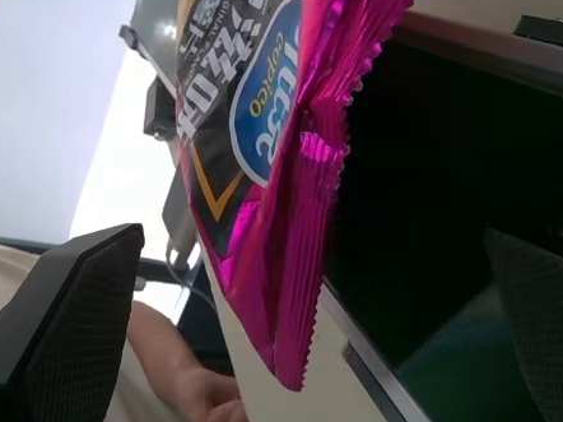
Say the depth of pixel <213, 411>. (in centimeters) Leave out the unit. 54.0
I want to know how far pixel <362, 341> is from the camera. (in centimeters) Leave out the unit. 14.6
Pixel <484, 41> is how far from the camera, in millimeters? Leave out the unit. 121
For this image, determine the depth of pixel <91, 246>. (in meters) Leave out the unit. 0.082
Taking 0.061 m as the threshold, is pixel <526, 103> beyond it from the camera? Yes
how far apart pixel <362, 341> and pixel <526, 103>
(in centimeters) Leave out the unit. 7.7
